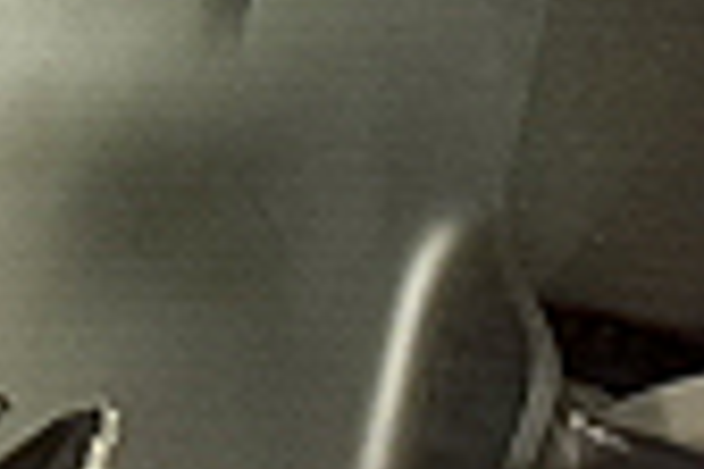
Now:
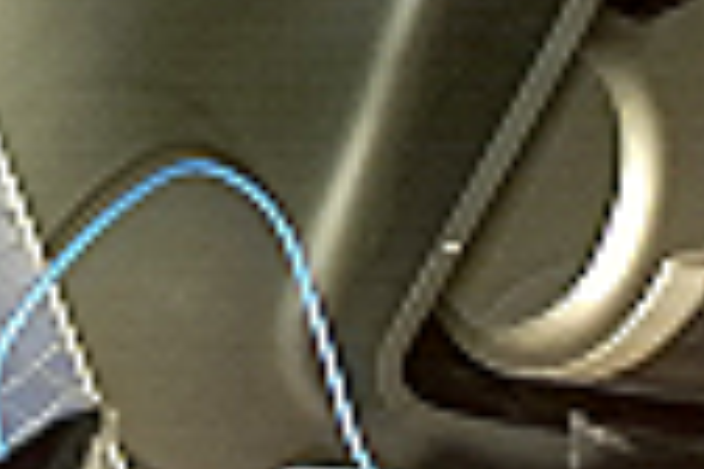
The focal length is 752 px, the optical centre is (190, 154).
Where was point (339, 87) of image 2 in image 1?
[333, 461]
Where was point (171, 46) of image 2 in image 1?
[175, 442]
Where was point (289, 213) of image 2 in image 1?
out of view
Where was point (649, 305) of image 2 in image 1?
out of view
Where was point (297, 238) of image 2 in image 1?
out of view
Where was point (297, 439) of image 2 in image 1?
out of view
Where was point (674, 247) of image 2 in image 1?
out of view
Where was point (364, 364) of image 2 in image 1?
out of view
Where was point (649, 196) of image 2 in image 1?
out of view
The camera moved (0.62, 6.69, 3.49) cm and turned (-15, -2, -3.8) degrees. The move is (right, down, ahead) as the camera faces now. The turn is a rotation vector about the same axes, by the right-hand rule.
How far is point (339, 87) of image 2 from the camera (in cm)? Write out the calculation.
Same point in image 1: (333, 461)
Lens distortion: small
With the camera's turn undone = (333, 461) rotated by (15, 2, 3.8) degrees = (337, 259)
Shift in y = 259 - 87 = 172 px
Pixels from centre = 259 - 154 = 105 px
Depth = (focal length × move down - pixels from centre × move ahead) / shift = (752 × 6.69 - 105 × 3.49) / 172 = (5030.88 - 366.45) / 172 = 4664.43 / 172 = 27.1 cm
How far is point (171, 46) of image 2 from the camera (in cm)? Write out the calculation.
Same point in image 1: (175, 442)
Lens distortion: small
With the camera's turn undone = (175, 442) rotated by (15, 2, 3.8) degrees = (190, 232)
Shift in y = 232 - 46 = 186 px
Pixels from centre = 232 - 154 = 78 px
Depth = (focal length × move down - pixels from centre × move ahead) / shift = (752 × 6.69 - 78 × 3.49) / 186 = (5030.88 - 272.22) / 186 = 4758.66 / 186 = 25.6 cm
